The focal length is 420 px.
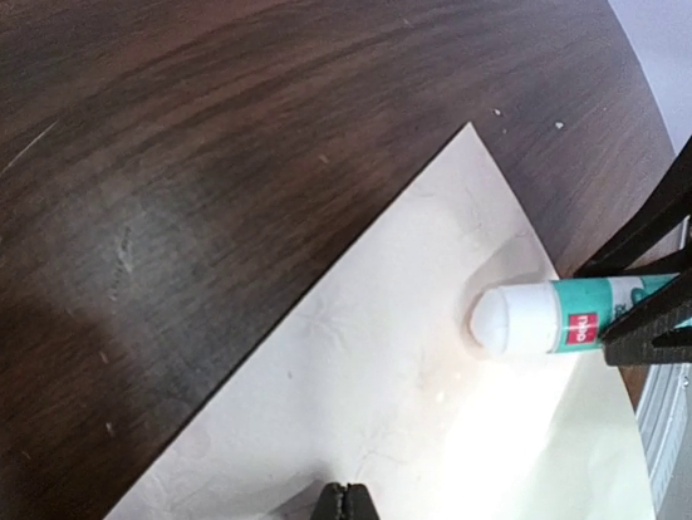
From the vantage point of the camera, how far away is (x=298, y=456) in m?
0.090

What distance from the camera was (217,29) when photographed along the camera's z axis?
0.097 m

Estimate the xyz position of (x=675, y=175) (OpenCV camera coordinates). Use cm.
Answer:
(10.8, -3.0, 10.9)

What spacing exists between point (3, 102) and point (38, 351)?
0.053 meters

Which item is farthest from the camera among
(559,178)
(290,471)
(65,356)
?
(559,178)

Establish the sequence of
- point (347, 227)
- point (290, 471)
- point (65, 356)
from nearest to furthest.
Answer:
point (65, 356)
point (290, 471)
point (347, 227)

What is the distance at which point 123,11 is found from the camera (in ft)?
0.271

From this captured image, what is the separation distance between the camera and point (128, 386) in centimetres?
7.3

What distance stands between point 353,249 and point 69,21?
0.093 metres

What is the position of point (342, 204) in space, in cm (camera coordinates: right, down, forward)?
(-0.1, -1.4, 10.9)

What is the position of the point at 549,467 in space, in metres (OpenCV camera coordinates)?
(0.083, 0.083, 0.143)

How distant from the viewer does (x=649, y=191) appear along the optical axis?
0.291 m

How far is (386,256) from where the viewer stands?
0.375 feet

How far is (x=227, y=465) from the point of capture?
0.081 meters

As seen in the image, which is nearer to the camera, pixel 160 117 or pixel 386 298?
pixel 160 117

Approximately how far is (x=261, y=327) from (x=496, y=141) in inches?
4.70

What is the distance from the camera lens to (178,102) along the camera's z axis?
88mm

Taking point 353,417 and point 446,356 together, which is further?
point 446,356

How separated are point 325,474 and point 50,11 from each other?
0.131 m

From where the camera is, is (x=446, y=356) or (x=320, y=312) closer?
(x=320, y=312)

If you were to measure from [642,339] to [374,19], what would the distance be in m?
0.133

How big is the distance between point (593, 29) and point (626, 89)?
6.4cm

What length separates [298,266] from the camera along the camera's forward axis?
9.9 centimetres
